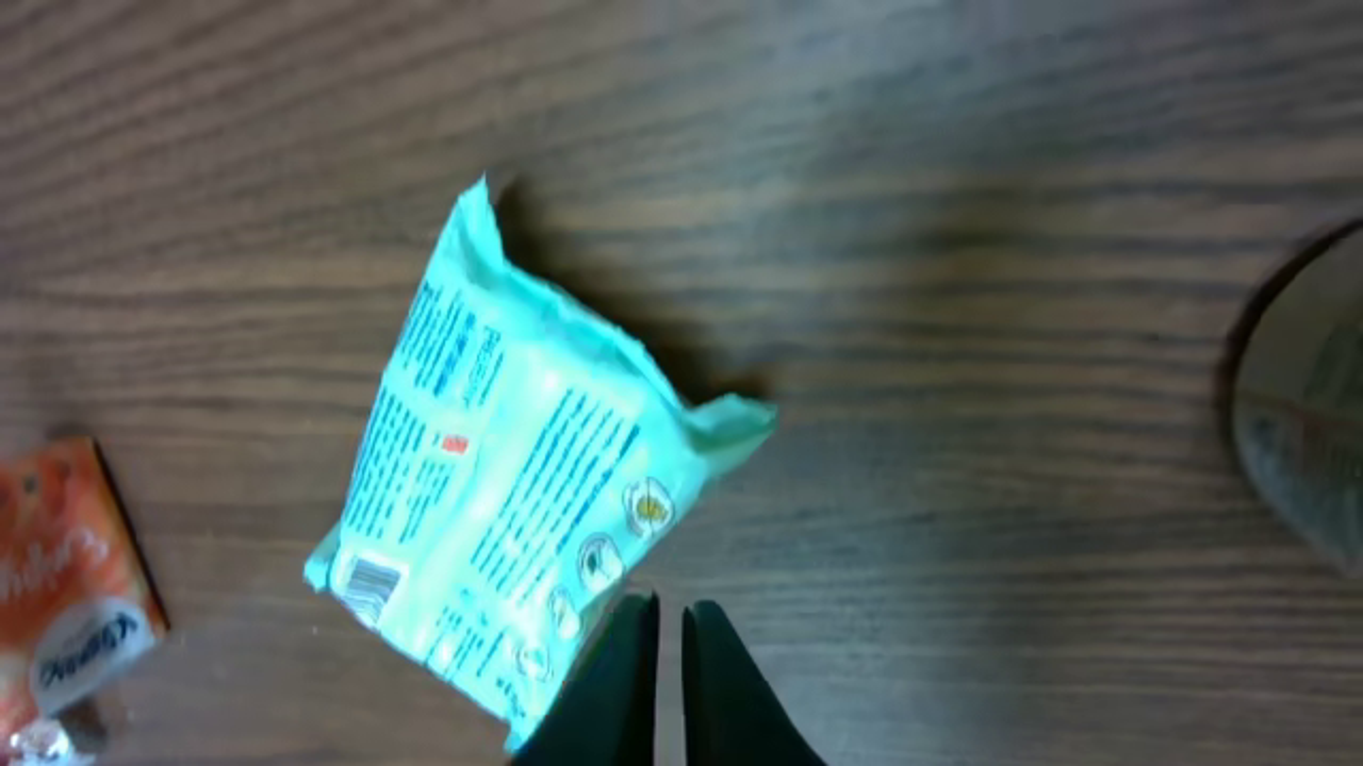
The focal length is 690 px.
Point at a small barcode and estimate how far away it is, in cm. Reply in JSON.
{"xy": [371, 584], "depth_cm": 17.1}
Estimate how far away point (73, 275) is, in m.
0.199
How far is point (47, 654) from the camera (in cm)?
20.1
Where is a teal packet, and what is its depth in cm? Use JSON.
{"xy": [537, 460], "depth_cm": 14.3}
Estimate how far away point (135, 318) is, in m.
0.197
